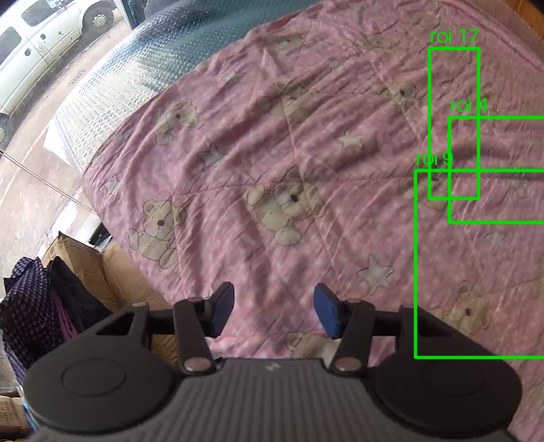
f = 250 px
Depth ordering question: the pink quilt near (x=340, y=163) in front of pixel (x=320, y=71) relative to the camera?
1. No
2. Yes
2. Yes
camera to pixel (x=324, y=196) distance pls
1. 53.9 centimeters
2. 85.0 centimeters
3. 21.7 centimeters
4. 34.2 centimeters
3. 21.7 centimeters
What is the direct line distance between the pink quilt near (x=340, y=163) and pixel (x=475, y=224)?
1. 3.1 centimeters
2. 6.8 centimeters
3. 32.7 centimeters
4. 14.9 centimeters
4. 14.9 centimeters
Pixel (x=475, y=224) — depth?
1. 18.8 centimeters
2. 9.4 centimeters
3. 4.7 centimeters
1. 18.8 centimeters
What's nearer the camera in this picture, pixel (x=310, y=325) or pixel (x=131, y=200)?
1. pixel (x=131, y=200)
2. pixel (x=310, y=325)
2. pixel (x=310, y=325)
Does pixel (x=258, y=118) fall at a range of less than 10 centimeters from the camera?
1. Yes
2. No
2. No
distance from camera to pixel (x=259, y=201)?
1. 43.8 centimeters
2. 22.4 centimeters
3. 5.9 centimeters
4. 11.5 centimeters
2. 22.4 centimeters
